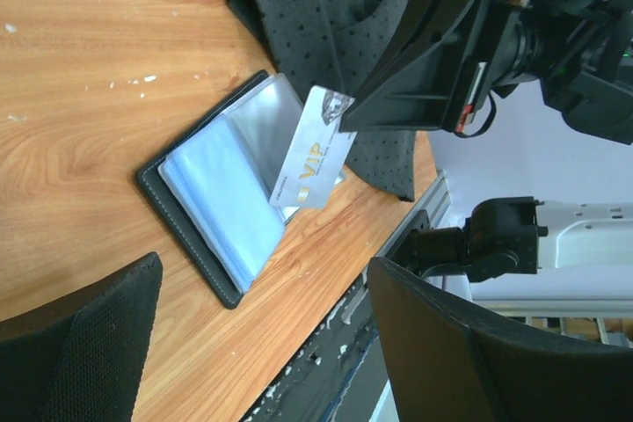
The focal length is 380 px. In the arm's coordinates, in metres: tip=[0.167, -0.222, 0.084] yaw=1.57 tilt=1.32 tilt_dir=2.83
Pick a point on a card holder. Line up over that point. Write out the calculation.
Card holder: pixel (157, 192)
Where the gripper would land: (147, 277)
Offset right in the picture ≈ -0.004 m
Offset up in the picture ≈ 0.043 m
Picture right, in the arm's axes = (cos(yaw), sin(yaw)) = (cos(1.57), sin(1.57)) = (0.001, 1.000)
Picture up, in the arm's axes = (-sin(yaw), cos(yaw)) = (-1.000, 0.001)
Move = offset right × picture right + offset up × picture up = -0.004 × (0.001, 1.000) + 0.043 × (-1.000, 0.001) = (-0.043, -0.004) m
Target = tip + move = (0.167, -0.222) + (-0.043, -0.004) = (0.124, -0.226) m
Length of the move = √((-0.043)² + (-0.004)²) = 0.043 m
Lined up to begin with (within 0.02 m)? 0.043 ≥ 0.02, so no
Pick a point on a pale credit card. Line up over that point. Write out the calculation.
Pale credit card: pixel (321, 144)
Where the gripper would land: (147, 277)
Offset right in the picture ≈ 0.092 m
Offset up in the picture ≈ 0.098 m
Picture right, in the arm's axes = (cos(yaw), sin(yaw)) = (cos(1.57), sin(1.57)) = (0.001, 1.000)
Picture up, in the arm's axes = (-sin(yaw), cos(yaw)) = (-1.000, 0.001)
Move = offset right × picture right + offset up × picture up = 0.092 × (0.001, 1.000) + 0.098 × (-1.000, 0.001) = (-0.098, 0.092) m
Target = tip + move = (0.167, -0.222) + (-0.098, 0.092) = (0.069, -0.130) m
Length of the move = √((-0.098)² + 0.092²) = 0.134 m
Lined up to begin with (within 0.02 m)? 0.134 ≥ 0.02, so no
